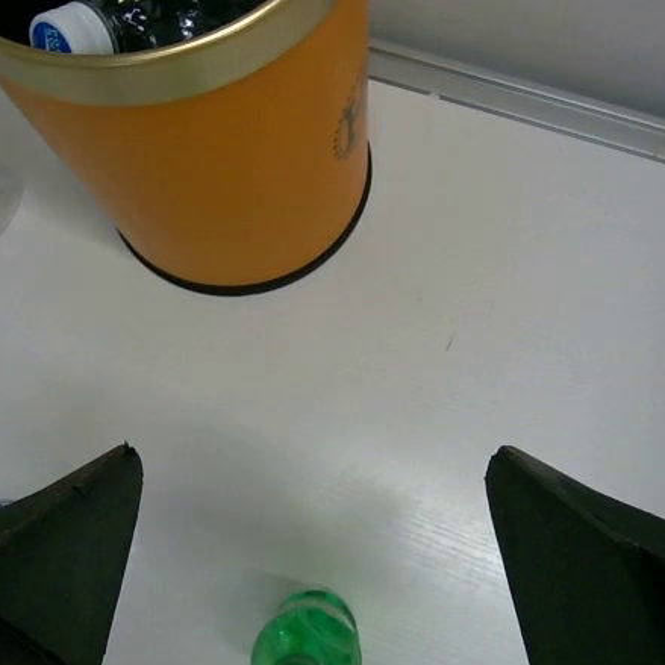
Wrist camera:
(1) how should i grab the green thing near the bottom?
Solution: gently by its sides, without squeezing hard
(2) How far away from the fingertips is the green bottle near <306, 650>, in centimeters? Digits only.
Solution: 20.1
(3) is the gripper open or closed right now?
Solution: the gripper is open, with a wide gap between its two fingers.
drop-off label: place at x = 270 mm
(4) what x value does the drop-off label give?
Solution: the label gives an x value of 270 mm.
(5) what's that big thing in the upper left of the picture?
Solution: an orange bin with a gold rim
(6) Lateral offset direction of the bin near <238, 167> relative to the TCP: left or right?
Solution: left
